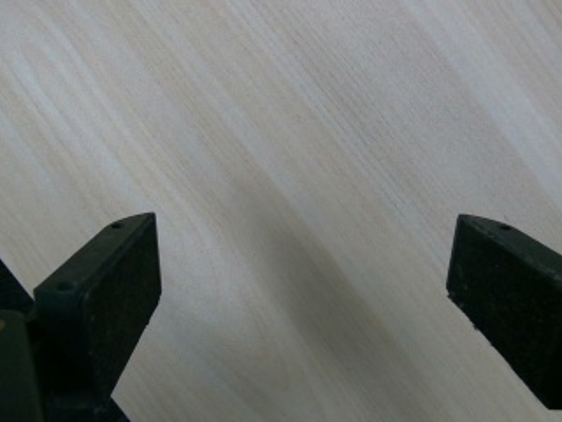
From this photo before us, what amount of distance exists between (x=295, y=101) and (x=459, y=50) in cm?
6.5

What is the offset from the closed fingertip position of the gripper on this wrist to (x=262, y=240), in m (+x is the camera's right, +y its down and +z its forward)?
(-0.013, 0.005, 0.041)

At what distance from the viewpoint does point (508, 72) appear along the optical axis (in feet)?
0.482

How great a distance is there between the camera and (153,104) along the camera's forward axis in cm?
15.0

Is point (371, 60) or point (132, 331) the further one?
point (371, 60)

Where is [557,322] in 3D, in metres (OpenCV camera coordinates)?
(0.047, 0.019, 0.066)

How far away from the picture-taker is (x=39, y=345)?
64 mm

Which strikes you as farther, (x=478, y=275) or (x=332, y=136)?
(x=332, y=136)

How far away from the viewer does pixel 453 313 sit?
0.507ft

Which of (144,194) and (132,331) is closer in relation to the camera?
(132,331)

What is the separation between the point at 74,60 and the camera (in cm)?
14.9

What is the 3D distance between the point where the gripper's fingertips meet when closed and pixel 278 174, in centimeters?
4.4

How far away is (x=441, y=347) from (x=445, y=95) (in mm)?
100

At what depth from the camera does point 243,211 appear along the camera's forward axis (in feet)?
0.500

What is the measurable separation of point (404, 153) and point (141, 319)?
11.2 centimetres

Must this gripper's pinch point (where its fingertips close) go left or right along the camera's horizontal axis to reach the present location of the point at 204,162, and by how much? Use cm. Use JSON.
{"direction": "left", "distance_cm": 3.6}

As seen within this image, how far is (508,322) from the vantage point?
7.8 cm

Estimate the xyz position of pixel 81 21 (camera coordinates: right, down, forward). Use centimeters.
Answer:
(-7.9, -7.5, 14.8)

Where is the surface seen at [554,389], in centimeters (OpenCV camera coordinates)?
(4.9, 3.2, 6.9)

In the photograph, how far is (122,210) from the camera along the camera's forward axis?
15.3 centimetres

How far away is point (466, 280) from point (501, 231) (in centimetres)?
1.5

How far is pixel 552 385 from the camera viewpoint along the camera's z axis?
69 millimetres

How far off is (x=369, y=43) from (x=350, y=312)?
106 millimetres

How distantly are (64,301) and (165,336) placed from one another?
10.2 cm

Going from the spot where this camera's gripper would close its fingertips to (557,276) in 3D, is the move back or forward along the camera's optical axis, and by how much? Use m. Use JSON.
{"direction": "back", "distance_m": 0.046}
